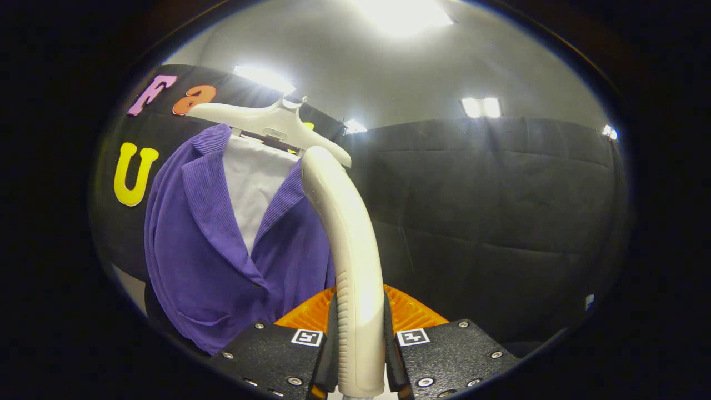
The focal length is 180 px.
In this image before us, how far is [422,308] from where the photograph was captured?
9.1 cm

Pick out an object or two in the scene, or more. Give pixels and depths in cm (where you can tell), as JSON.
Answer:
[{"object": "cream-white garment steamer", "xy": [346, 233], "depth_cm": 11.6}, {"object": "white hanger", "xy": [261, 120]}, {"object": "purple ribbed jacket", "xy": [211, 260], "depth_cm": 16.9}]

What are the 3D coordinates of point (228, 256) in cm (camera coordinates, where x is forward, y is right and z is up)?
(18.2, -17.1, -7.4)

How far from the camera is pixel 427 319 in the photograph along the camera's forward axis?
7.8 cm

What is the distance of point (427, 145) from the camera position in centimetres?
66.3

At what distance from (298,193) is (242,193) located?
0.284 ft

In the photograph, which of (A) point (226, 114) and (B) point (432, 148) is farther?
(B) point (432, 148)

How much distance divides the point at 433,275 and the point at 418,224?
0.699 ft

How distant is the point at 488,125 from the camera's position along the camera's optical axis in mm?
501

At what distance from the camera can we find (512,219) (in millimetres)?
413

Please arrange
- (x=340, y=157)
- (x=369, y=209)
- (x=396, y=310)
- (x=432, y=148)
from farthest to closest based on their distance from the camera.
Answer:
(x=369, y=209) → (x=432, y=148) → (x=340, y=157) → (x=396, y=310)

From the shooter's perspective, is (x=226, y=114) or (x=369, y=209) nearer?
(x=226, y=114)

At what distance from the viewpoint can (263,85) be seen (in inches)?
26.21

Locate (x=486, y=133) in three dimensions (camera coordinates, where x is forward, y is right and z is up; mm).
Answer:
(506, 468, 318)

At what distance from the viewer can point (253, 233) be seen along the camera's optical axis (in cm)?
23.2

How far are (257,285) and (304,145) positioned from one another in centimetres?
27.3

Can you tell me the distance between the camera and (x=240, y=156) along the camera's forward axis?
21.6 cm

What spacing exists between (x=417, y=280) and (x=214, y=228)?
0.60 meters
